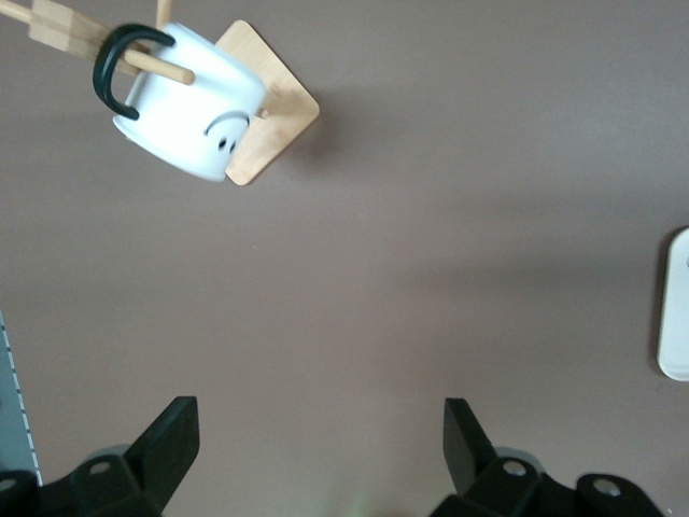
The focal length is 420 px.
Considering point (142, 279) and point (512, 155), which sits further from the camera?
point (142, 279)

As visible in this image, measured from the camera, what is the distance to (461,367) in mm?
629

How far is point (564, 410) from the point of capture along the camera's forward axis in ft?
2.055

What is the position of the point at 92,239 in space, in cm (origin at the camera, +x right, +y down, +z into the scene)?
(-40.0, -3.7, 64.7)

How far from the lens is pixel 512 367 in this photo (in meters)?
0.620

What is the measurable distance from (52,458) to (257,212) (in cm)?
60.2

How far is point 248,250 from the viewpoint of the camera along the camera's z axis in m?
0.624

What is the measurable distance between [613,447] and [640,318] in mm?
208

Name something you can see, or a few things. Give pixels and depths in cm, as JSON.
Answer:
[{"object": "cup", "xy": [186, 106], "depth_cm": 30.0}]

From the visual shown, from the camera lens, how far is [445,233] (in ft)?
1.931

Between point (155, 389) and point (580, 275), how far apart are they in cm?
68.6

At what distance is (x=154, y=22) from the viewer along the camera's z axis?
1.859ft

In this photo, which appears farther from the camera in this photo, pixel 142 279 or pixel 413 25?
pixel 142 279

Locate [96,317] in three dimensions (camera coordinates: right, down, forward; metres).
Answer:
(-0.411, 0.088, 0.676)

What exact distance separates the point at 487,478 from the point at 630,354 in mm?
627

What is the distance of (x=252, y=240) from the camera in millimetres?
621

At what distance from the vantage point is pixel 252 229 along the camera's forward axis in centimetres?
61.7

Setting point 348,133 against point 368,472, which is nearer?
point 348,133
